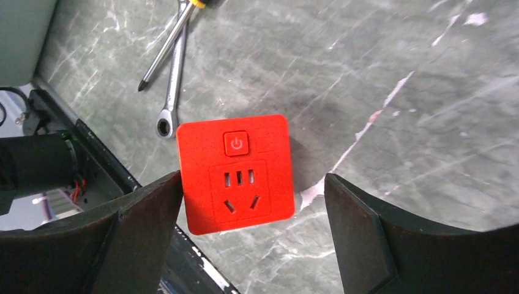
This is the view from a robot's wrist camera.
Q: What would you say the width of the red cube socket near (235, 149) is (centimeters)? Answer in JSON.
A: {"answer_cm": 5.8}
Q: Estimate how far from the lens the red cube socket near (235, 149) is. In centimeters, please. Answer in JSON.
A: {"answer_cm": 13.8}
